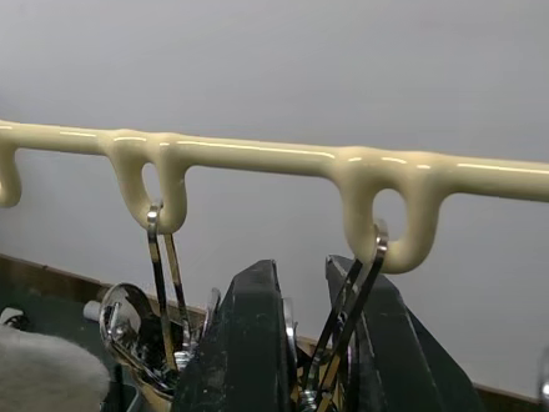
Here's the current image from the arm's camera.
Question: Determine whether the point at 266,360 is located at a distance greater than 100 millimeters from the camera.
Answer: No

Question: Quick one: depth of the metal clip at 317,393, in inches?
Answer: The depth is 2.9 inches.

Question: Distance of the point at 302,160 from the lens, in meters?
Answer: 0.082 meters.

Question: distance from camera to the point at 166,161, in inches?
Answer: About 3.6 inches from the camera.

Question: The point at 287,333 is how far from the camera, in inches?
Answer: Close to 3.1 inches.

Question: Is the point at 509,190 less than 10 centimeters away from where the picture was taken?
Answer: Yes

